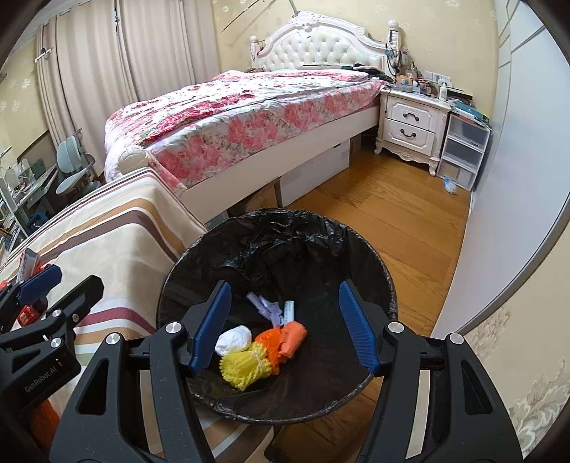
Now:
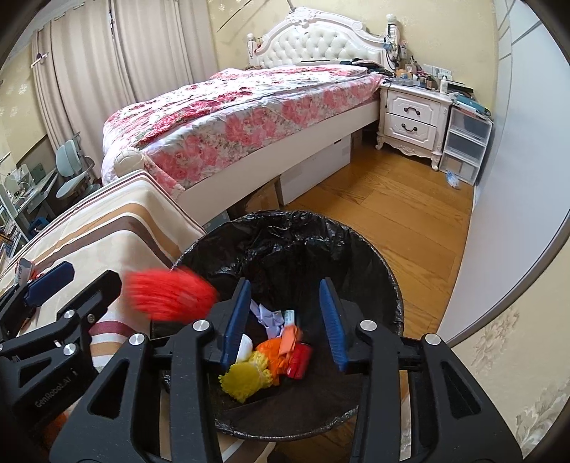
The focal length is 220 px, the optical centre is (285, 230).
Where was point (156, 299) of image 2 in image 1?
moved
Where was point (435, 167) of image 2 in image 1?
[432, 173]
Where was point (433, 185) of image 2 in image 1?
[429, 190]
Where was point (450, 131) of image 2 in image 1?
[448, 137]
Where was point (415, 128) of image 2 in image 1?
[414, 134]
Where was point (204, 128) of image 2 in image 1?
[207, 129]
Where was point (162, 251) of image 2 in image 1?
[167, 246]
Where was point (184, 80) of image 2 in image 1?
[186, 80]
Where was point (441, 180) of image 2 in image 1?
[438, 185]
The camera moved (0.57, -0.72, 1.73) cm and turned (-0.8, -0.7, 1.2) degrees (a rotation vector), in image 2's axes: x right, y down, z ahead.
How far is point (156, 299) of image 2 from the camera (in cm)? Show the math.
In image 1: it moved, so can't triangulate
Depth by eye ~ 15.4 cm
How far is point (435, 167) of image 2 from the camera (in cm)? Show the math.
In image 1: (432, 173)
Lens distortion: too large to triangulate
Depth by eye ~ 129.1 cm
